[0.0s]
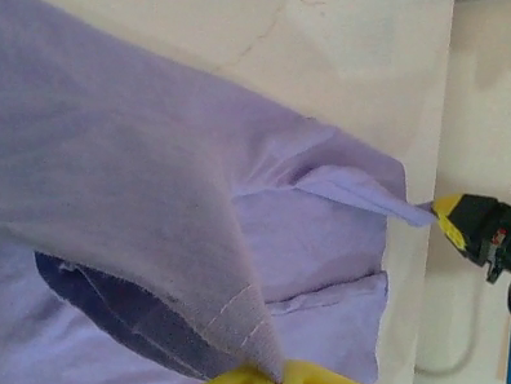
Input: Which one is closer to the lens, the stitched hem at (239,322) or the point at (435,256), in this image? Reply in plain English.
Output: Checking the stitched hem at (239,322) against the point at (435,256), the one with less depth is the stitched hem at (239,322).
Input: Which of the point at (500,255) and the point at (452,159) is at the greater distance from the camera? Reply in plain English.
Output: Between the point at (500,255) and the point at (452,159), the greater distance from the camera belongs to the point at (452,159).
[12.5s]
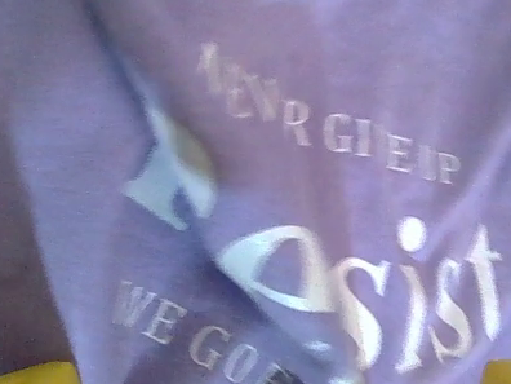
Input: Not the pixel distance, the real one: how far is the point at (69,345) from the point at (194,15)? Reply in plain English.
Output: The point at (69,345) and the point at (194,15) are 2.7 inches apart.
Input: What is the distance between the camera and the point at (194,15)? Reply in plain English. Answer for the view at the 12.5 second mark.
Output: The range from the camera to the point at (194,15) is 4.0 inches.
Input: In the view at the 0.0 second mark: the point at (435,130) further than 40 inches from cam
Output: No.
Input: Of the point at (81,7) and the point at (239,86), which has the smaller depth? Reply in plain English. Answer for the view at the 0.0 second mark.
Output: Between the point at (81,7) and the point at (239,86), the lens is nearest to the point at (81,7).
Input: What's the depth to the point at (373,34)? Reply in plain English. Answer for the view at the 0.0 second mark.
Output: The depth of the point at (373,34) is 23.6 inches.
